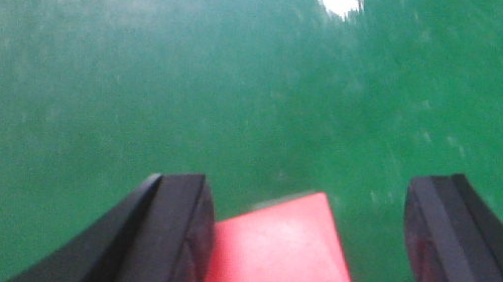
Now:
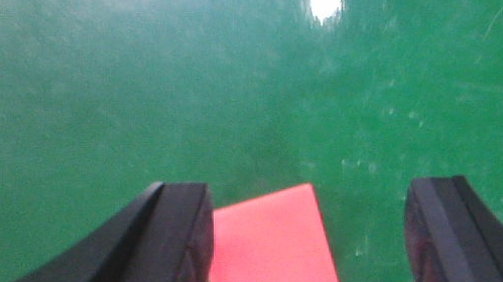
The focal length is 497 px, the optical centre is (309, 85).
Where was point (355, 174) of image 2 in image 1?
[387, 209]
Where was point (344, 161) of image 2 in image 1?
[373, 193]
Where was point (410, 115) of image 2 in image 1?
[449, 140]
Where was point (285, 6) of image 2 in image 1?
[305, 18]
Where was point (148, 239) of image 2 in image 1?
on the gripper
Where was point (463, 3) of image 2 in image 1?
out of view
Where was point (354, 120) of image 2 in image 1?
[384, 147]
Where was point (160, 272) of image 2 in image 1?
on the gripper
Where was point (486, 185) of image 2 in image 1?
out of view
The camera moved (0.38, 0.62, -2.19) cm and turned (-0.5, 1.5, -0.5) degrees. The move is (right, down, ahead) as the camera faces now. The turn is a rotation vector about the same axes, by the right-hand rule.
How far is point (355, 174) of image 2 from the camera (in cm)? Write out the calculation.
Match in image 1: (387, 209)
Lens distortion: small
Without the rotation = (387, 209) rotated by (0.5, -1.5, 0.5) degrees = (373, 205)
Shift in y = 205 − 174 = 31 px
Pixels from centre = 205 − 85 = 120 px
Depth = (focal length × move down − pixels from centre × move ahead) / shift = (497 × 0.62 − 120 × (-2.19)) / 31 = (308.14 − (-262.8)) / 31 = 570.94 / 31 = 18.4 cm
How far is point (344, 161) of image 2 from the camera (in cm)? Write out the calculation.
Match in image 1: (373, 193)
Lens distortion: small
Without the rotation = (373, 193) rotated by (0.5, -1.5, 0.5) degrees = (359, 189)
Shift in y = 189 − 161 = 28 px
Pixels from centre = 189 − 85 = 104 px
Depth = (focal length × move down − pixels from centre × move ahead) / shift = (497 × 0.62 − 104 × (-2.19)) / 28 = (308.14 − (-227.76)) / 28 = 535.9 / 28 = 19.1 cm
